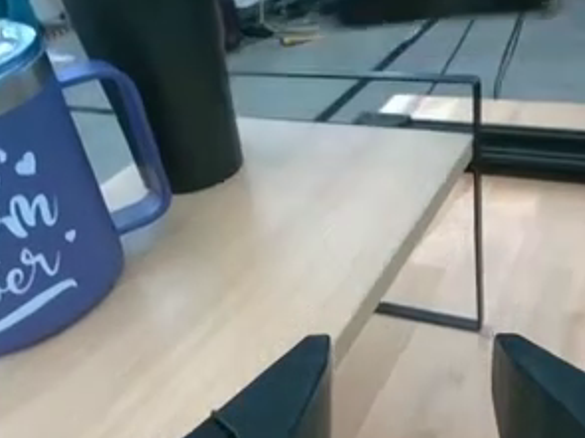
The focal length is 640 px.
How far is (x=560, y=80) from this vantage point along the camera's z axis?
2797 millimetres

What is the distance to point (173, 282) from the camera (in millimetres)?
290

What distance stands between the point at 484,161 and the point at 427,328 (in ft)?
0.761

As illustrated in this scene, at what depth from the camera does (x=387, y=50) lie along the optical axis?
11.852ft

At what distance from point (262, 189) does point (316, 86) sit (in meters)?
3.029

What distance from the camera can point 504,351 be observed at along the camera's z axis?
9.6 cm

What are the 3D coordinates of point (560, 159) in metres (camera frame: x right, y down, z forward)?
(0.252, -0.056, 0.585)

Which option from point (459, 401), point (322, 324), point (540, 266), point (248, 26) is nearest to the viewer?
point (322, 324)

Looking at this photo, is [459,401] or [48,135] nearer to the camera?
[48,135]

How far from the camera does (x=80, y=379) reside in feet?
0.808

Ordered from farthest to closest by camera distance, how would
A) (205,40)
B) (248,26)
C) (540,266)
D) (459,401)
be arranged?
(248,26), (540,266), (459,401), (205,40)

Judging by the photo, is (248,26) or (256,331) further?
(248,26)

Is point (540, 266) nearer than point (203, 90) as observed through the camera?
No

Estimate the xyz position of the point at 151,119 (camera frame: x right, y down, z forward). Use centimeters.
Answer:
(-7.1, -5.1, 34.3)

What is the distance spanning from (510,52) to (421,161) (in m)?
3.006

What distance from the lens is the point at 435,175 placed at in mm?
333

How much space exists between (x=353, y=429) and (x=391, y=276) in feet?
0.480

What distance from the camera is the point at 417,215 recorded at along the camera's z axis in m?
0.302

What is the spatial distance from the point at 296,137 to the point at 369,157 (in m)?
0.061

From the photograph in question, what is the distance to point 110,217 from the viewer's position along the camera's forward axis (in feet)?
0.991

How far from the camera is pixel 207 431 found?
7.0 centimetres

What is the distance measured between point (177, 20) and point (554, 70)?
2.935 m

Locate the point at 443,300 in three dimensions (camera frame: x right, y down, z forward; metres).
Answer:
(0.113, 0.061, 0.468)
